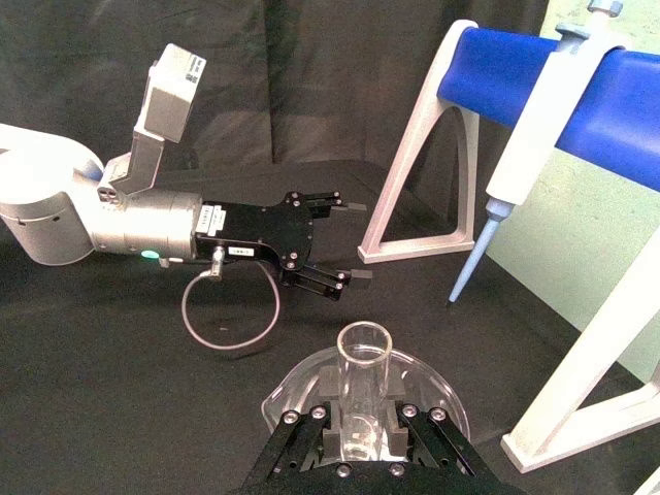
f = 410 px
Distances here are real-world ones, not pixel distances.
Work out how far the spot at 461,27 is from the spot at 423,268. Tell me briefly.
Approximately 11 in.
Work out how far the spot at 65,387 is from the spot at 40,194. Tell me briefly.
Approximately 6 in.
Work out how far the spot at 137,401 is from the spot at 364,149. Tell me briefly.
Approximately 25 in.
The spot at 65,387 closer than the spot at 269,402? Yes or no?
no
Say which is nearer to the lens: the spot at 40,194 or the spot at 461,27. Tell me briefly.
Closer: the spot at 40,194
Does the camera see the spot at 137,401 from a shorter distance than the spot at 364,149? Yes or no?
yes
